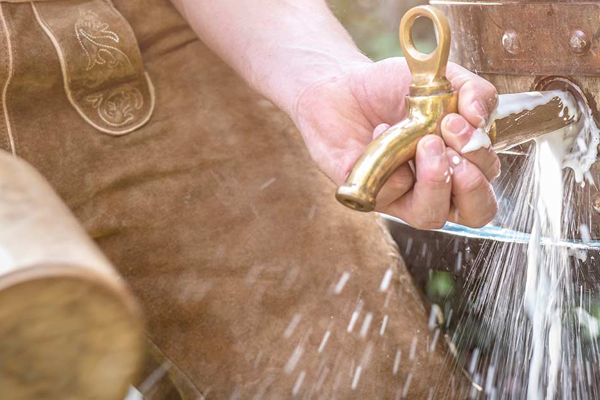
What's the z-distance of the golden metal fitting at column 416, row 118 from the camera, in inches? It's about 34.3 inches away.
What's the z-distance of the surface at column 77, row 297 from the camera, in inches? It's about 26.0 inches away.
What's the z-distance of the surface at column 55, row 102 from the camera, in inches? It's about 40.5 inches away.
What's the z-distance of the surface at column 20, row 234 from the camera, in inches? It's about 26.3 inches away.
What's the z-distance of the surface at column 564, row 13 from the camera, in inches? It's about 40.1 inches away.
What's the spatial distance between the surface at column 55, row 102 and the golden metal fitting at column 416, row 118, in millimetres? Around 296 millimetres, point to point.
